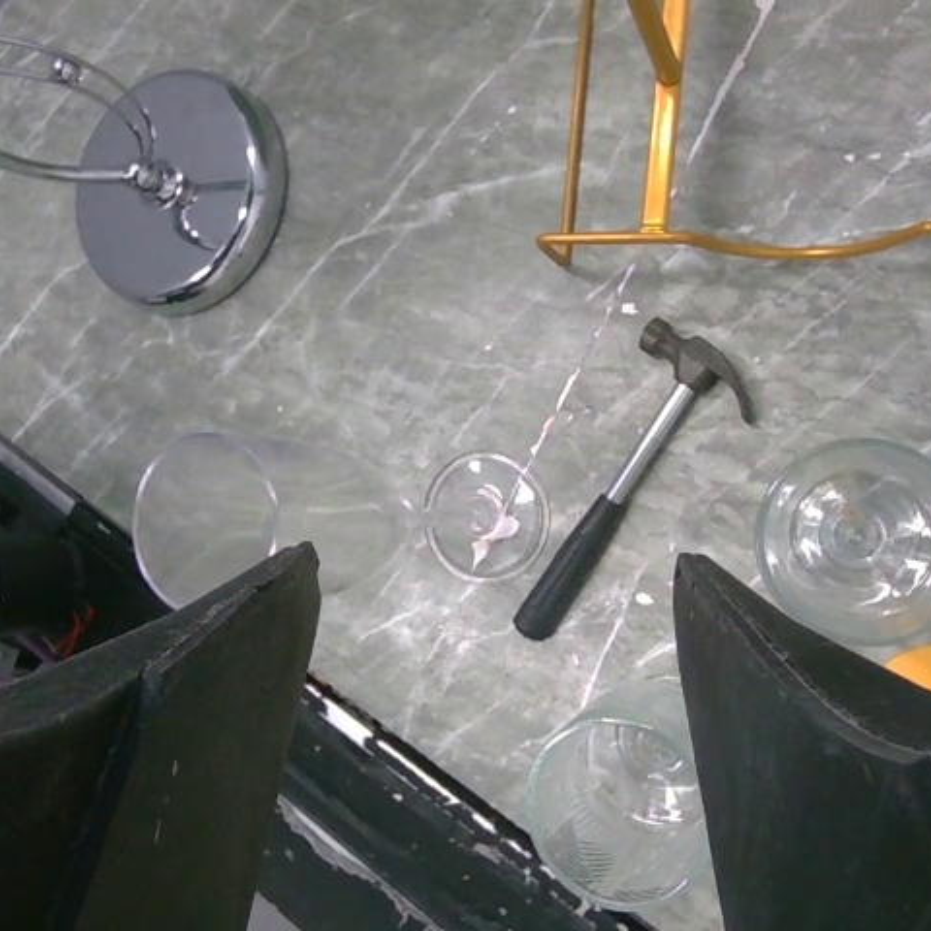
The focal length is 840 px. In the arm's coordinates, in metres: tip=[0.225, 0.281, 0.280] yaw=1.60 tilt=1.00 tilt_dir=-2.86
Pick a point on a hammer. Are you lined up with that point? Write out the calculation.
Hammer: pixel (699, 363)
Spot straight below the gripper: (724, 544)
Error right in the image: about -0.008 m
Error up in the image: about 0.083 m
Image right, in the arm's axes = (cos(yaw), sin(yaw)) = (cos(1.60), sin(1.60)) = (-0.029, 1.000)
Image up, in the arm's axes = (-sin(yaw), cos(yaw)) = (-1.000, -0.029)
Move = error right * image right + error up * image up = -0.008 * (-0.029, 1.000) + 0.083 * (-1.000, -0.029) = (-0.083, -0.010) m
Target = tip + move = (0.225, 0.281) + (-0.083, -0.010) = (0.142, 0.271) m
Length of the move = sqrt((-0.083)^2 + (-0.010)^2) = 0.084 m
Lined up (within 0.02 m)? 0.084 >= 0.02, so no
